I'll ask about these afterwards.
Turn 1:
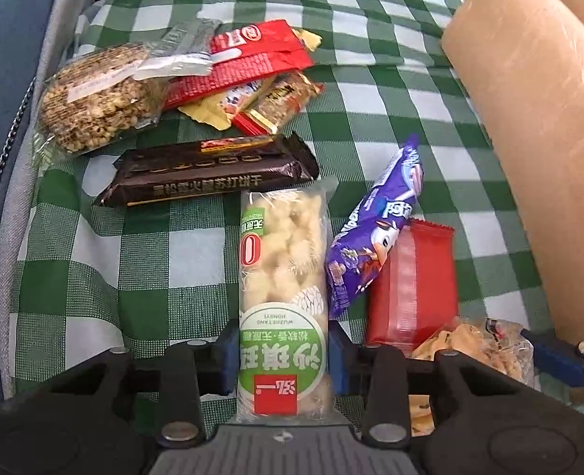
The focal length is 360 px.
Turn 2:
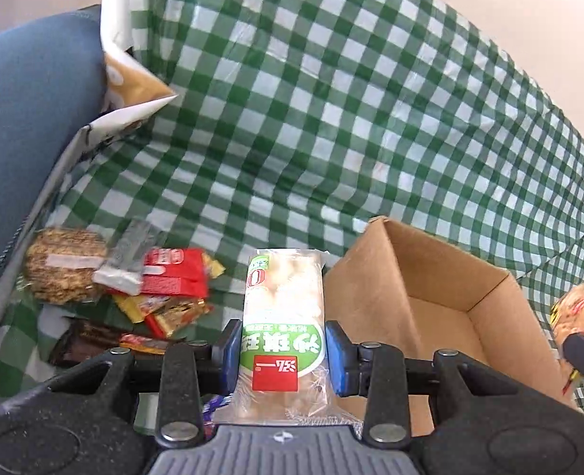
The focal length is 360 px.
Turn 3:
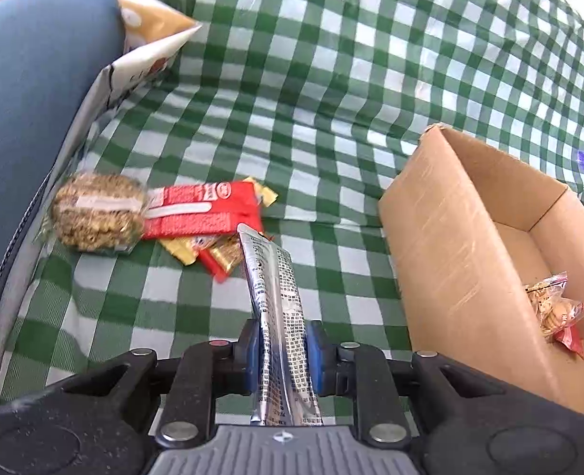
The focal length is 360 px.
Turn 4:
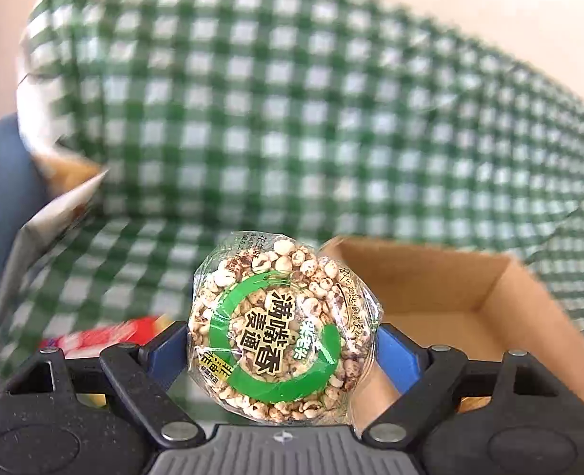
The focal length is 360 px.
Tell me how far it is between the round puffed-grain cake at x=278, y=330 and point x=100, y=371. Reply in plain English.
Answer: The round puffed-grain cake at x=278, y=330 and point x=100, y=371 are 6.7 cm apart.
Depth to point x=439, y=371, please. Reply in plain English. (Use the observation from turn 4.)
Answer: The distance between the lens and point x=439, y=371 is 8.3 cm.
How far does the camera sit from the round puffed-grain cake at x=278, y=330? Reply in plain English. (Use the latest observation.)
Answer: The distance between the lens and the round puffed-grain cake at x=278, y=330 is 12.8 cm.
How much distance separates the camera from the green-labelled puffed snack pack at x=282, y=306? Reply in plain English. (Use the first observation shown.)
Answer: The green-labelled puffed snack pack at x=282, y=306 sits 13.9 cm from the camera.
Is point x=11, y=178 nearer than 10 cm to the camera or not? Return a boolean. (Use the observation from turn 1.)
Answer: False
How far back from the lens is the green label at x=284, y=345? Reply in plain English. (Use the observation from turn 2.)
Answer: The distance between the lens and the green label at x=284, y=345 is 13.2 cm.
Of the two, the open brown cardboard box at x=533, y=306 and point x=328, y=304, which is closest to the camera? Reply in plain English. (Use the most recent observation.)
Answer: Of the open brown cardboard box at x=533, y=306 and point x=328, y=304, the lower depth value goes to point x=328, y=304.
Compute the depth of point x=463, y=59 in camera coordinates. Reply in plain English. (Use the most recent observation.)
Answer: The distance from the camera to point x=463, y=59 is 56.2 cm.
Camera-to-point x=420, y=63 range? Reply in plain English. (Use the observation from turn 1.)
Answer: The estimated depth of point x=420, y=63 from the camera is 27.7 cm.
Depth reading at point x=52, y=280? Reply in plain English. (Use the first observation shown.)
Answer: Point x=52, y=280 appears at a camera distance of 13.9 cm.
